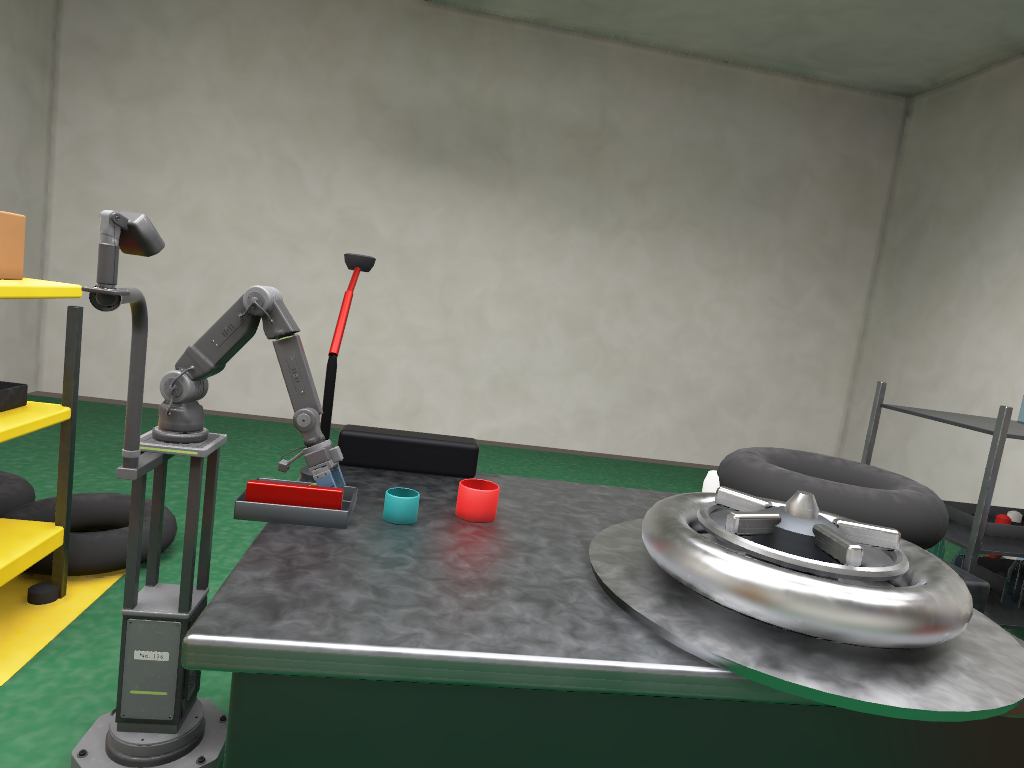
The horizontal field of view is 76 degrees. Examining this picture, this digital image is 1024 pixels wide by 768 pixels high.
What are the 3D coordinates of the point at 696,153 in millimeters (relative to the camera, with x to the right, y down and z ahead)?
(1821, -2275, 6471)

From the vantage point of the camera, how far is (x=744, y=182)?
6.57 meters

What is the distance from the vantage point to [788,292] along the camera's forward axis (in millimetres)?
6781

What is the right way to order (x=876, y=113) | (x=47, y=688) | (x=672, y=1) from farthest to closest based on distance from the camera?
(x=876, y=113)
(x=672, y=1)
(x=47, y=688)

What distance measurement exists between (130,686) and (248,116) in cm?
547.0

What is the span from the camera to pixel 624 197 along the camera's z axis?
6.44 metres

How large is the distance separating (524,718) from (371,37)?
6224mm

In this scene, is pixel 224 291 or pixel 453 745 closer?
pixel 453 745

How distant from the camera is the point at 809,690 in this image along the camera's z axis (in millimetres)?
1085

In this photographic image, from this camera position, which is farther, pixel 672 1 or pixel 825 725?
pixel 672 1

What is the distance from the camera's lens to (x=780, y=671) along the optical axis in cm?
111.9

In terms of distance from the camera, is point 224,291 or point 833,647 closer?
point 833,647

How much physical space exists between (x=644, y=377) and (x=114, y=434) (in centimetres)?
472.8

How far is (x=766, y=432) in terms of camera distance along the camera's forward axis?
22.846 feet

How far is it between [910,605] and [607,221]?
5.64 metres

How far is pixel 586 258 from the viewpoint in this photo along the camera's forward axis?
21.260 ft

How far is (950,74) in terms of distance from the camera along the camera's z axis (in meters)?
5.99

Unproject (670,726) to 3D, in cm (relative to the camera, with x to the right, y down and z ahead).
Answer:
(29.5, 63.7, 121.9)

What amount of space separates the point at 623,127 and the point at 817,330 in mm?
2914

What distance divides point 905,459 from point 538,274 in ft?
12.68

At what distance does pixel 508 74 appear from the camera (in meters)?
6.16

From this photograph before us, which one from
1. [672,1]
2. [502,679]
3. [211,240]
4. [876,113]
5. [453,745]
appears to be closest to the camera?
[502,679]

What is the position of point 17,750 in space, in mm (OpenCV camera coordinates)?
(-1347, 998, 1786)
